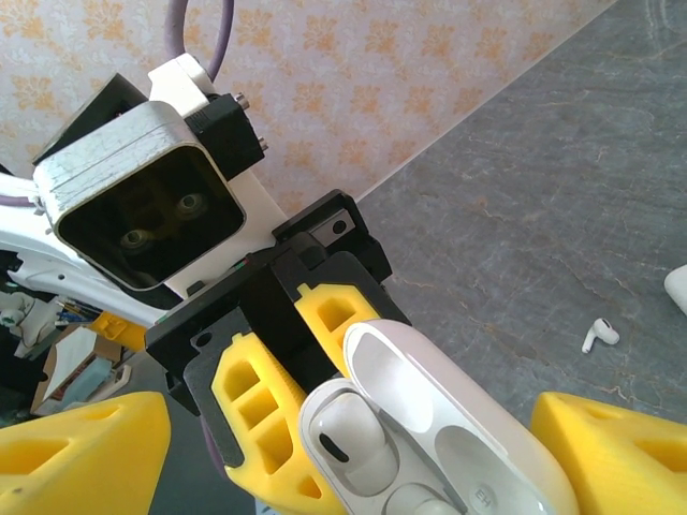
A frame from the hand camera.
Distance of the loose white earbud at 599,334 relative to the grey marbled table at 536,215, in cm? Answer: 16.6 cm.
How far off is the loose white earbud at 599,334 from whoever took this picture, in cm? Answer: 35.6 cm.
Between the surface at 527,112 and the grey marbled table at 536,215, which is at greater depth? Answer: The surface at 527,112.
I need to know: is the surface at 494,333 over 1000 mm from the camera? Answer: No.
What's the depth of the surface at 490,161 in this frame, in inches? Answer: 22.6 in.
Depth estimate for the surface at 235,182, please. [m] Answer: 0.150 m.
